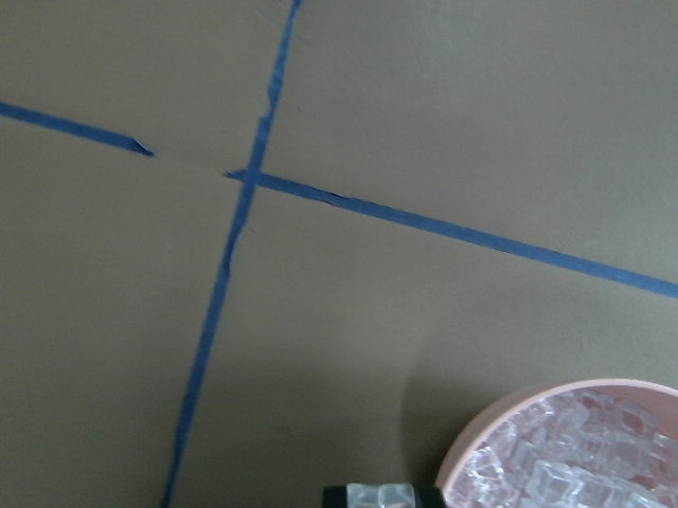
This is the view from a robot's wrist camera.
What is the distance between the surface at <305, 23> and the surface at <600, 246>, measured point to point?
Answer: About 274 mm.
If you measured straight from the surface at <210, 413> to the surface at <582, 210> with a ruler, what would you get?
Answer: About 311 mm.
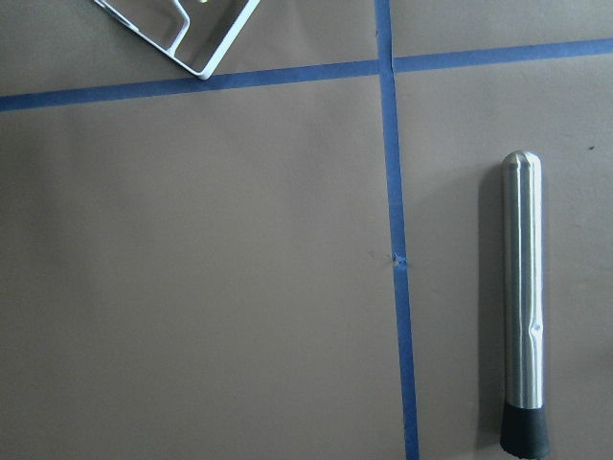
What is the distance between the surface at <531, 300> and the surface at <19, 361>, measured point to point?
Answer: About 366 mm.
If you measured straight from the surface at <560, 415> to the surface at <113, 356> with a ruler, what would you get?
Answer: About 331 mm.
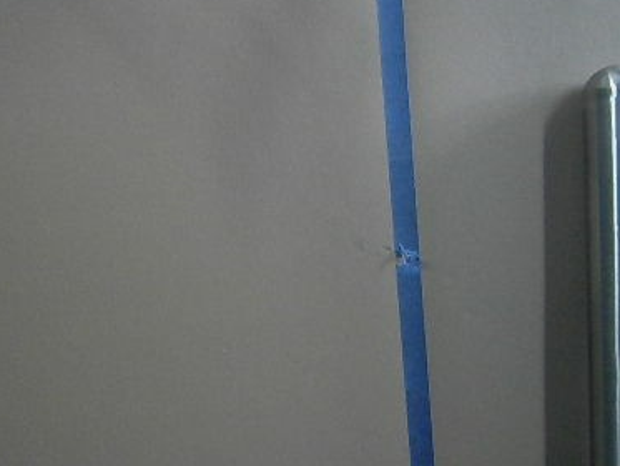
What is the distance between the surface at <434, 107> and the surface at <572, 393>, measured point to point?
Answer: About 133 mm.
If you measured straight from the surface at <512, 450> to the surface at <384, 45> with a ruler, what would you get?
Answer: About 176 mm.
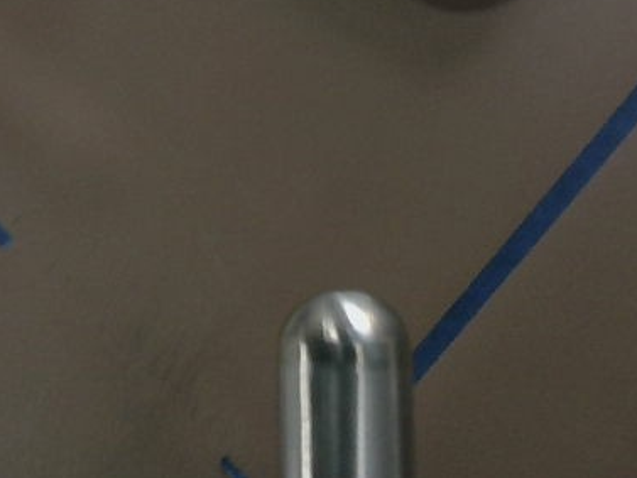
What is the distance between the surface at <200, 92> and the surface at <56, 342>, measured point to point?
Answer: About 148 mm.
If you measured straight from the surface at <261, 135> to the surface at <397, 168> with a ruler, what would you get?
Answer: About 69 mm.
